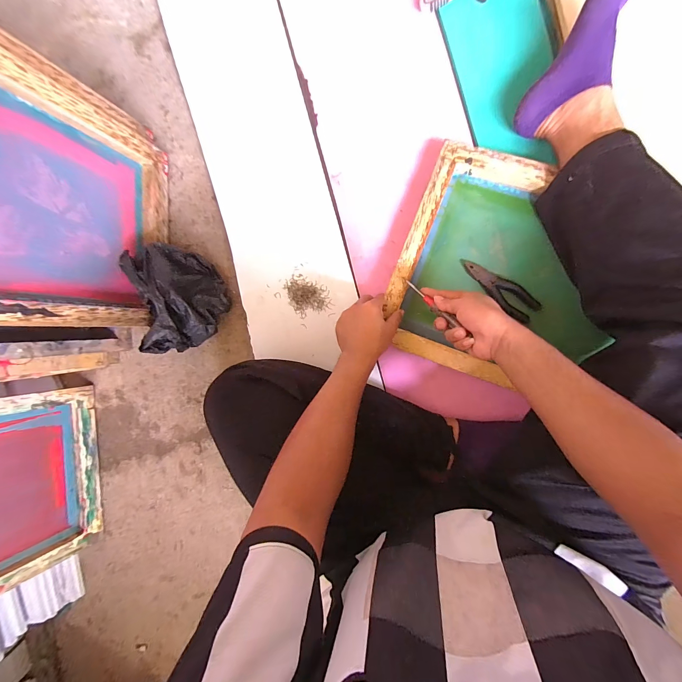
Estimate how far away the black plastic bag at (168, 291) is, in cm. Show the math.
Edge pixels: (124, 251), (217, 331)
Actual span across the view ≈ 24.2 cm
Span in pixels = √((217 − 124)² + (331 − 251)²) = 123 px
Focal length ≈ 300 px
Depth = focal length × actual span / span in pixels = 300 × 24.2 / 123 = 59.0 cm
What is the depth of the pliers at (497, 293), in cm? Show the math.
Edge pixels: (460, 259), (529, 324)
Actual span across the view ≈ 16.9 cm
Span in pixels = √((529 − 460)² + (324 − 259)²) = 95 px
Depth = focal length × actual span / span in pixels = 300 × 16.9 / 95 = 53.4 cm
